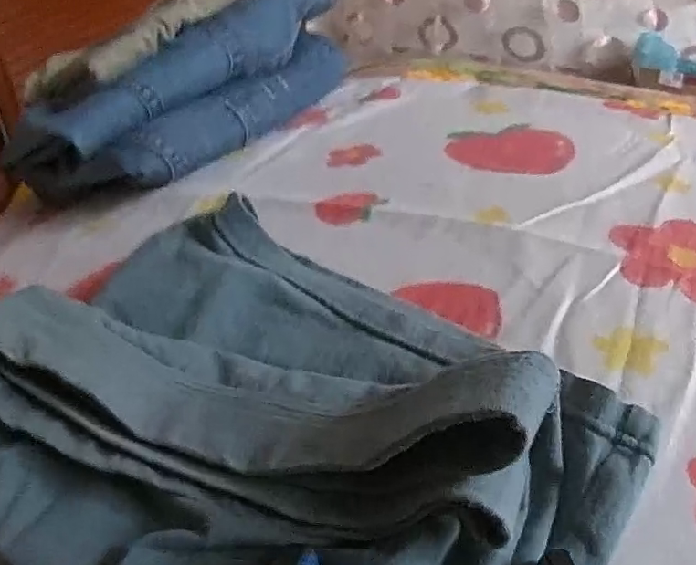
Give me the depth of the point at (503, 320). Measure in meters. Number only.
0.20
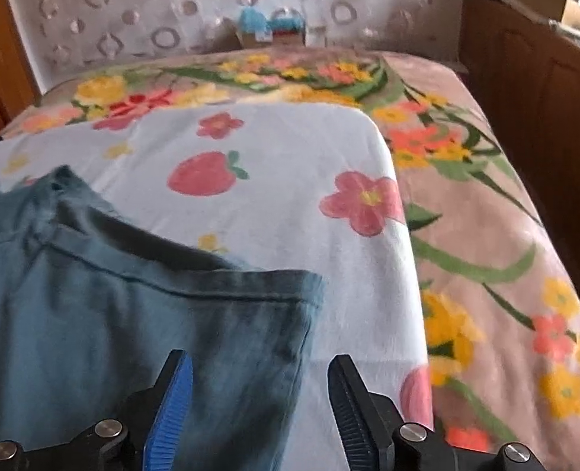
Give me the depth of the point at (340, 136). Measure in meters. Number only.
0.26
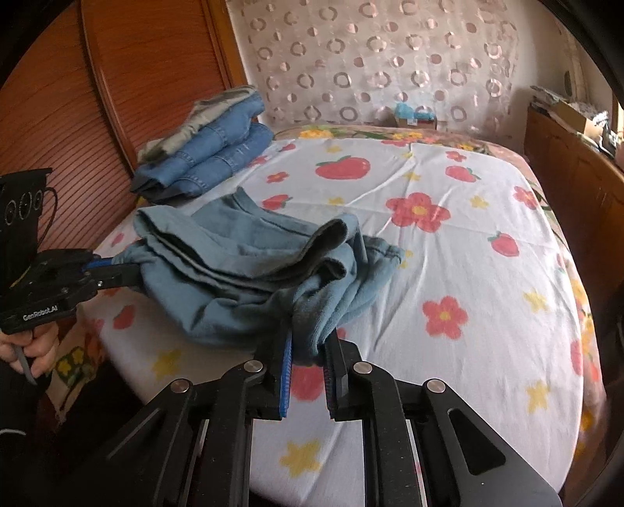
Give me the depth of the point at (167, 254). Measure in meters. Number only.
0.16
